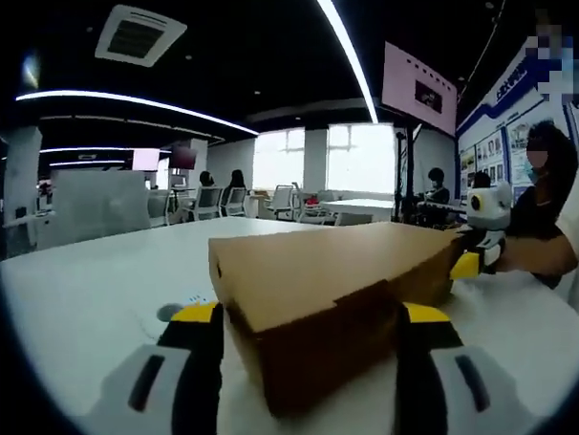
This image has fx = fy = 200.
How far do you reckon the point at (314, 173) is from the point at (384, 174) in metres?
1.80
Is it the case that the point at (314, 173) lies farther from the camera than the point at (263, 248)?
Yes.
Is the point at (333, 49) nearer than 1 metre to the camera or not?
No.
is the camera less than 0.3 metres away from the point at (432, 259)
Yes.
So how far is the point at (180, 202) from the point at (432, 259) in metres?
3.54
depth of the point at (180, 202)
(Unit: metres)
3.06
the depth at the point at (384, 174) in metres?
4.37
